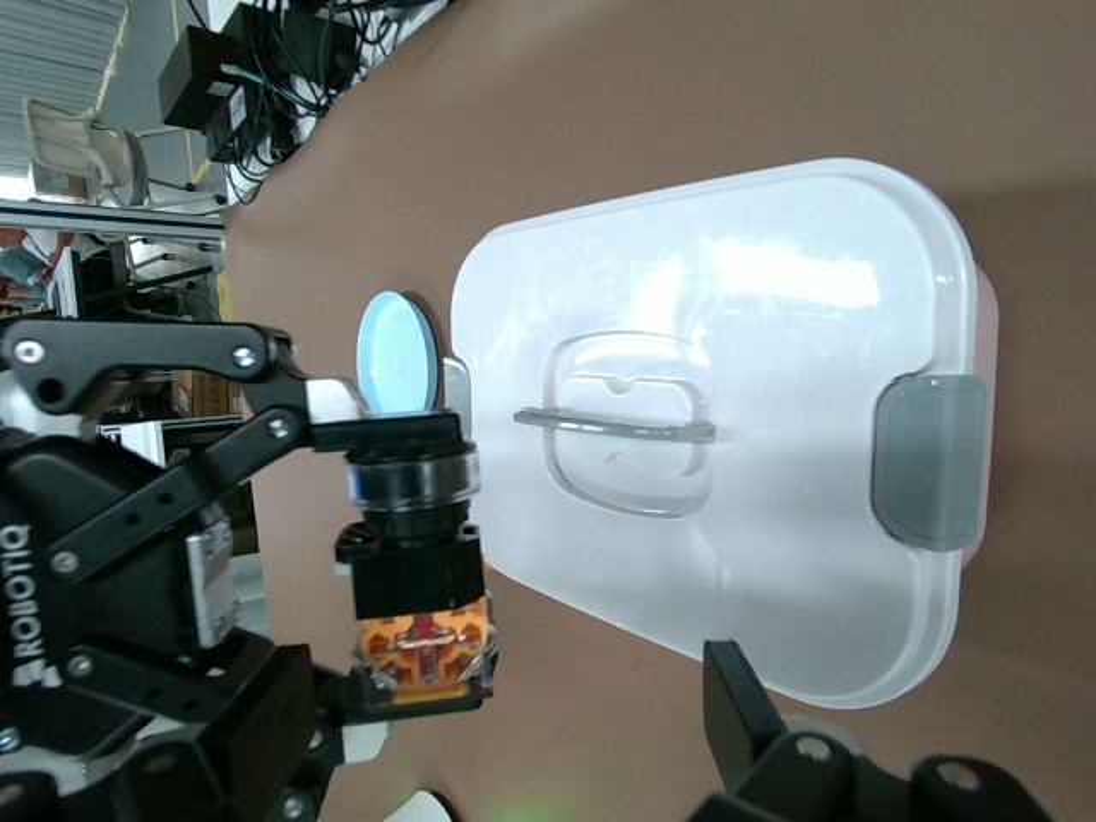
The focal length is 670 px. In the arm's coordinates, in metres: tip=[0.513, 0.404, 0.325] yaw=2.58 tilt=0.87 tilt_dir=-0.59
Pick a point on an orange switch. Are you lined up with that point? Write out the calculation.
Orange switch: pixel (415, 557)
Where the gripper would land, going straight down: (835, 528)
Error right in the image ≈ -0.024 m
Error up in the image ≈ 0.021 m, after correcting for the viewing angle (in raw pixels, the point is below the landing spot)
Image right, in the arm's axes = (cos(yaw), sin(yaw)) = (cos(2.58), sin(2.58)) = (-0.846, 0.533)
Image up, in the arm's axes = (-sin(yaw), cos(yaw)) = (-0.533, -0.846)
Move = error right × image right + error up × image up = -0.024 × (-0.846, 0.533) + 0.021 × (-0.533, -0.846) = (0.009, -0.031) m
Goal = tip + move = (0.513, 0.404) + (0.009, -0.031) = (0.522, 0.373) m
Length of the move = √(0.009² + (-0.031)²) = 0.032 m
Lined up (within 0.02 m)? 0.032 ≥ 0.02, so no
